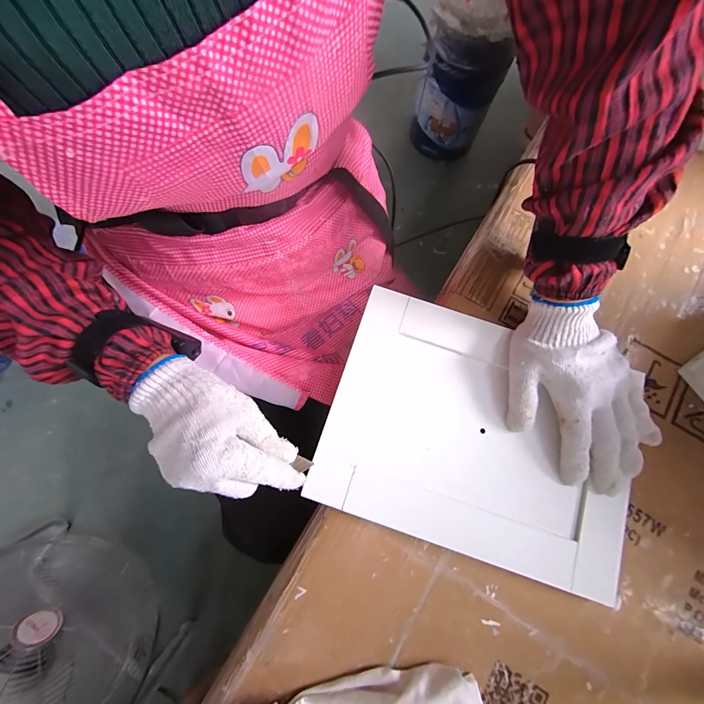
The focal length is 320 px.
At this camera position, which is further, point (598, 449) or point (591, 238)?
point (598, 449)

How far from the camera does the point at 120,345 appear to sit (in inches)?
9.55

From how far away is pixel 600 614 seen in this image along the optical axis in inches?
11.00

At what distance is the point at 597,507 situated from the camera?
0.946 feet

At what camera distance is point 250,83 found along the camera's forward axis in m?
0.15

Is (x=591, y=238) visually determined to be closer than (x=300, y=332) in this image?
Yes

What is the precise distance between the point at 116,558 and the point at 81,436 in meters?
0.41

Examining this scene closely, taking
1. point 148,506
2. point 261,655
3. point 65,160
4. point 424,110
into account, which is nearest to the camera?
point 65,160

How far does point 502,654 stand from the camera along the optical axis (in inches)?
10.70

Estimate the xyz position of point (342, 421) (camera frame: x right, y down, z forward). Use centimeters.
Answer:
(-0.9, 6.6, 30.4)

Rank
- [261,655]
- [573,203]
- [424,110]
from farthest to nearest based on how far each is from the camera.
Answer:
[424,110], [261,655], [573,203]

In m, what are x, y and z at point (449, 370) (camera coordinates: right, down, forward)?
(0.098, 0.019, 0.320)

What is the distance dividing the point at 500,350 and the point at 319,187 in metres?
0.25

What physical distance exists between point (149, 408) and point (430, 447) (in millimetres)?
245

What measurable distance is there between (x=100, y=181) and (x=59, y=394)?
125.1cm

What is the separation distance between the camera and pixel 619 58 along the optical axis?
0.17 meters

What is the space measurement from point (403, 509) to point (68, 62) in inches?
13.34

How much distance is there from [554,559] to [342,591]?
187mm

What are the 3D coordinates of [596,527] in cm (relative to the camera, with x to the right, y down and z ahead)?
(21.9, 15.7, 28.4)

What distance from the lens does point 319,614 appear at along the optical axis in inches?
10.79

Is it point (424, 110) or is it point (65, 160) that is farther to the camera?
point (424, 110)

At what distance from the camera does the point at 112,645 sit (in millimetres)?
774

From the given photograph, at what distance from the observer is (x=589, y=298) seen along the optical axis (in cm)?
27.5
